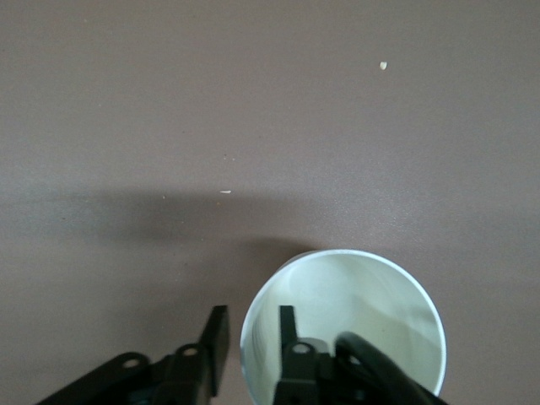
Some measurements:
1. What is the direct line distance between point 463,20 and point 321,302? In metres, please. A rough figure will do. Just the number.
0.20
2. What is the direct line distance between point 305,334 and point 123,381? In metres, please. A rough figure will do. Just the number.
0.11
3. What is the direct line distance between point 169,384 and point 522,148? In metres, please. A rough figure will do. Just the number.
0.23
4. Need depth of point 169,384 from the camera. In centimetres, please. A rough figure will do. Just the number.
9
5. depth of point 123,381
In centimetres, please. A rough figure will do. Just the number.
10
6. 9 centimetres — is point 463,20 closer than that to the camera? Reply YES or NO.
NO
